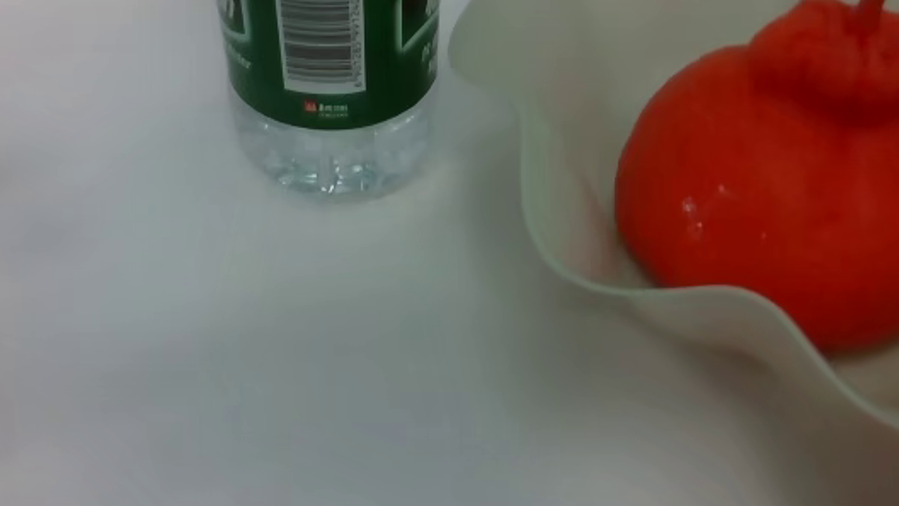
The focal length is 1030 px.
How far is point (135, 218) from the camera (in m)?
0.293
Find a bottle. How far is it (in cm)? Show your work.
Pixel: (324, 5)
Edge pixels: (223, 36), (436, 36)
Span in pixels = 436 - 223 = 213 px
Physical span: about 5.5 cm
Depth = focal length * physical span / span in pixels = 1030 * 5.5 / 213 = 26.6 cm
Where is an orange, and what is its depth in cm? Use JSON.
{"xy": [784, 191], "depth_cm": 23.8}
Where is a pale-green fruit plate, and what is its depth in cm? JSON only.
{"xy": [562, 242], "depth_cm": 22.8}
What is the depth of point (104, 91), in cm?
33.1
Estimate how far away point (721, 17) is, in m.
0.327
